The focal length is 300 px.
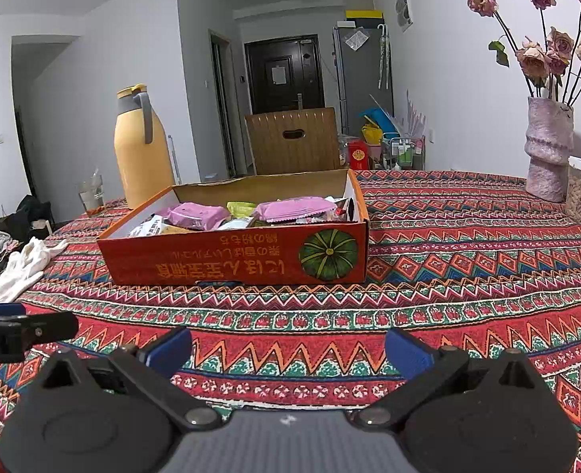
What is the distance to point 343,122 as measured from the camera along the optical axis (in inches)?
116.01

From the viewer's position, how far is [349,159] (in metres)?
1.937

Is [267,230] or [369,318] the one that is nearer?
[369,318]

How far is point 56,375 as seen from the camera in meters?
0.060

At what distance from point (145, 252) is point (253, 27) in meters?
4.984

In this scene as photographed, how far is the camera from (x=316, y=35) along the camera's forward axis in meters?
3.911

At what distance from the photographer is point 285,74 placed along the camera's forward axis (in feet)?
14.100

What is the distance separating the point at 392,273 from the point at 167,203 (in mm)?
385

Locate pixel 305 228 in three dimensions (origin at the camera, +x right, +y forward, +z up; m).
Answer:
(0.014, 0.277, 0.007)

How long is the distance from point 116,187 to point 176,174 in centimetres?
83.8

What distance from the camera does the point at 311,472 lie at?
38mm

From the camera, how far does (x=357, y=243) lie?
0.280 meters

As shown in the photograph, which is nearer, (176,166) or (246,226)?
(246,226)

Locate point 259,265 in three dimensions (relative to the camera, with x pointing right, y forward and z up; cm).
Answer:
(-3.2, 30.4, -3.0)

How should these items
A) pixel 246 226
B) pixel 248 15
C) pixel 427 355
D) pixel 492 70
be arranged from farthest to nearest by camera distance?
pixel 248 15 > pixel 492 70 > pixel 246 226 > pixel 427 355

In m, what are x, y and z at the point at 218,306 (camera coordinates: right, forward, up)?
(-0.074, 0.292, -0.070)

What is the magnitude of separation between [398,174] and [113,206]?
781mm

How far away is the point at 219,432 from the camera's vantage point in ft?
0.156

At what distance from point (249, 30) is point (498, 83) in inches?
173.94

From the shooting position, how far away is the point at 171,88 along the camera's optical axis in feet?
8.122

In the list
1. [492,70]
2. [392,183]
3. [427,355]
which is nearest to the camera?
[427,355]

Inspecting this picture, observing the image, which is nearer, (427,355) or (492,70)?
(427,355)
